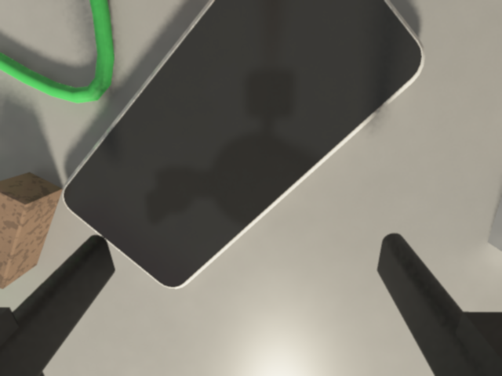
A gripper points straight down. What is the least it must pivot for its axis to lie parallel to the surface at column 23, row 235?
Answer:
Approximately 1 deg.
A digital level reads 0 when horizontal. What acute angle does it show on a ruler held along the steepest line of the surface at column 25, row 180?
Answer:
Approximately 90 deg.
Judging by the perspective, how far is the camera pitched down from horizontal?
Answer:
Approximately 72 deg.
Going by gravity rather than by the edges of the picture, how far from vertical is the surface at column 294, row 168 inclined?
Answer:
Approximately 90 deg.
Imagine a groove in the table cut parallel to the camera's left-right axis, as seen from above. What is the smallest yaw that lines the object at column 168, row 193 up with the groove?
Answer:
Approximately 45 deg.
